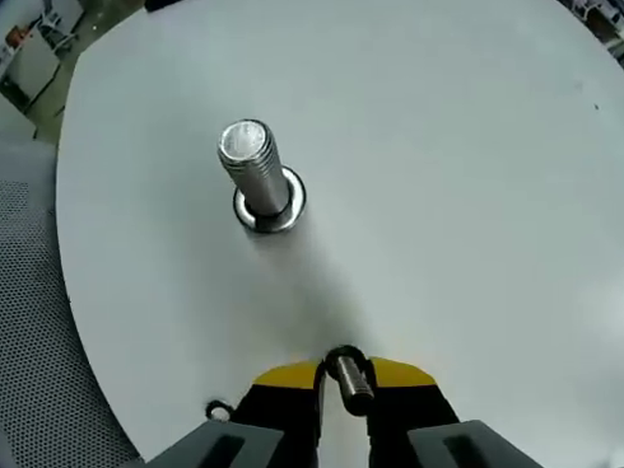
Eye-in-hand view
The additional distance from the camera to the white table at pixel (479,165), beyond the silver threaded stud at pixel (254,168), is 6.4 centimeters.
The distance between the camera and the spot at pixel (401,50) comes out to 17.9 centimeters.
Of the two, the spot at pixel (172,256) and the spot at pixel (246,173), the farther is the spot at pixel (172,256).
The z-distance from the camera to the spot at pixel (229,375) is 12.6 centimeters.
